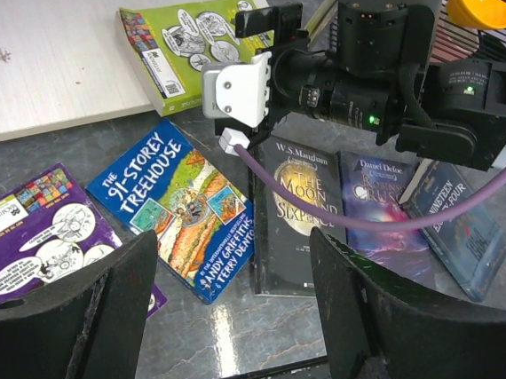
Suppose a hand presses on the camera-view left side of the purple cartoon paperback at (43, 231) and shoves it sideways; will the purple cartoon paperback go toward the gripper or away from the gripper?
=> Toward the gripper
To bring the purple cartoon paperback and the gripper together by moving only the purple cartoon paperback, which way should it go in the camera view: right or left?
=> Right
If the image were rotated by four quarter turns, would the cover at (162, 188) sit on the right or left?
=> Left
